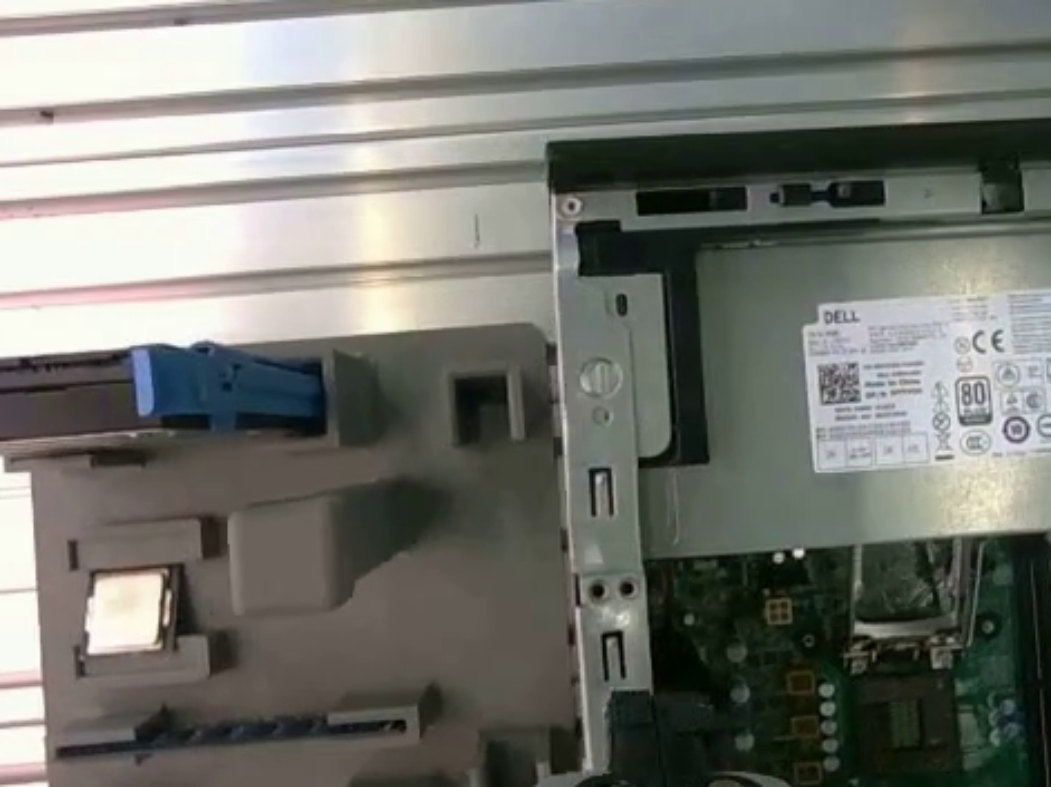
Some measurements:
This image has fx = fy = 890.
Query: Does the small chip surpass 2 centimetres in width? (Y/N)
Result: Y
Query: depth from camera for the disk
Result: 24.6 centimetres
Query: Not the pixel distance, the real one: how far is the holder at [338, 587] from the small chip at [126, 614]?
Result: 17.8 centimetres
Query: What's the z-distance of the holder from the camera?
Result: 23.2 centimetres
